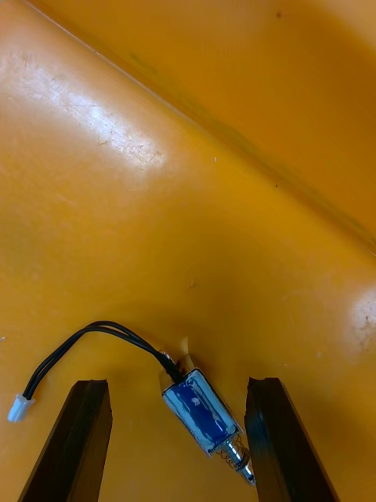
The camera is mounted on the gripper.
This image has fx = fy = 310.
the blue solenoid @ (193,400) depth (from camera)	10.4 cm.
